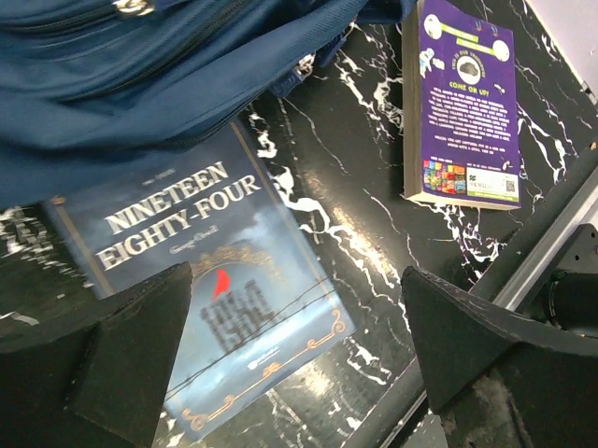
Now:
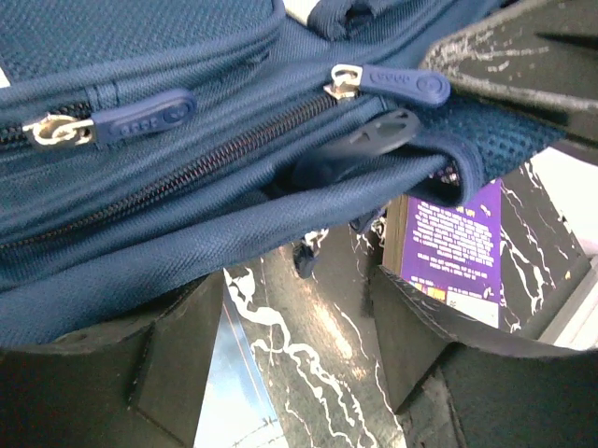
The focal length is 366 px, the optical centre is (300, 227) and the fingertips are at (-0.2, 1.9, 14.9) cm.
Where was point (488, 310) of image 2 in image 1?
[507, 181]
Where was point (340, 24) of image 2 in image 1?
out of view
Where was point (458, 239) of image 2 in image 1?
[473, 118]
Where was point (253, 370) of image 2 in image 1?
[302, 244]
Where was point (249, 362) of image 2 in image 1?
[298, 237]
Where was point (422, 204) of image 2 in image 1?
[435, 90]
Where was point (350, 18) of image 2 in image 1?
out of view
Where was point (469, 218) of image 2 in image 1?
[483, 98]
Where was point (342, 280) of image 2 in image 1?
[368, 169]
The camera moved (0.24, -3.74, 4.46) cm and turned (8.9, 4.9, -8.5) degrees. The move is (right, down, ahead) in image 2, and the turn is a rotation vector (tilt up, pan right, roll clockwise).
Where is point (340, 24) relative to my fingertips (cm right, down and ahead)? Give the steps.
Same point in image 1: out of view, so can't triangulate
Depth: about 13.8 cm
Right of the camera = (x - centre x) * depth / focal length = (340 - 300) * 13.8 / 366 = 1.5 cm
Down from the camera = (y - centre y) * depth / focal length = (24 - 227) * 13.8 / 366 = -7.7 cm
Offset = (right, down, depth) - fingertips = (1.5, -7.7, 13.8) - (-0.2, 1.9, 14.9) = (1.7, -9.6, -1.1) cm
If I closed now, would that point be between the fingertips? no
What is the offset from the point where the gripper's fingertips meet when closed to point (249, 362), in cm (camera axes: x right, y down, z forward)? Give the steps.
Same point in image 1: (298, 237)
Lens distortion: small
Corrected for the turn = (298, 237) rotated by (-8.9, -4.9, 8.5) degrees = (261, 292)
Parallax in y = 292 - 362 = -70 px
Pixels from centre = 292 - 227 = 65 px
Depth = (focal length * move down - pixels from centre * move ahead) / parallax = (366 * (-3.74) - 65 * 4.46) / (-70) = (-1368.84 - 289.9) / (-70) = -1658.74 / (-70) = 23.7 cm
Right of the camera = (x - centre x) * depth / focal length = (249 - 300) * 23.7 / 366 = -3.3 cm
Down from the camera = (y - centre y) * depth / focal length = (362 - 227) * 23.7 / 366 = 8.7 cm
Offset = (right, down, depth) - fingertips = (-3.3, 8.7, 23.7) - (-0.2, 1.9, 14.9) = (-3.1, 6.8, 8.8) cm
If I closed now, would that point be between the fingertips? no
